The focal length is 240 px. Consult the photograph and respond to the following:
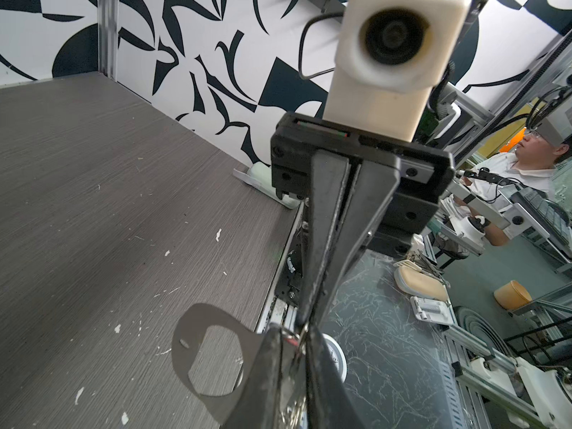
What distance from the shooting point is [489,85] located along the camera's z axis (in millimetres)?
548

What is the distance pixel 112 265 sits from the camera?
16.13 inches

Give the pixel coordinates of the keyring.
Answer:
(215, 315)

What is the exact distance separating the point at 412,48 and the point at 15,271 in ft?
1.698

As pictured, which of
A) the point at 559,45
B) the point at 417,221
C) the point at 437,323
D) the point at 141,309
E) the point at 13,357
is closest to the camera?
the point at 417,221

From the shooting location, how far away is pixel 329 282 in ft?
0.329

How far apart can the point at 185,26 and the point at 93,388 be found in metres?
0.769

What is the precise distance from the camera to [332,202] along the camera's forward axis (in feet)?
0.361

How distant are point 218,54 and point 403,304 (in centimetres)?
84.0

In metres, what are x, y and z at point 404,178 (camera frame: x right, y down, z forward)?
(0.068, -0.019, 0.133)

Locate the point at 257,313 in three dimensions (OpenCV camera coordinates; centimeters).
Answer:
(-5.3, 17.7, 47.0)

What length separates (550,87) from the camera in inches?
19.57

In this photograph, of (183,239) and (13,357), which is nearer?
(13,357)

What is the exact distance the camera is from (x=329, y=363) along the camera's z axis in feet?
0.247

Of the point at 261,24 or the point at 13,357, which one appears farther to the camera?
the point at 261,24

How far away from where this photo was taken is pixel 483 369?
24.96 inches

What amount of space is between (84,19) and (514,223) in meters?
1.277

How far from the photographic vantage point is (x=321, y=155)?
0.393 feet
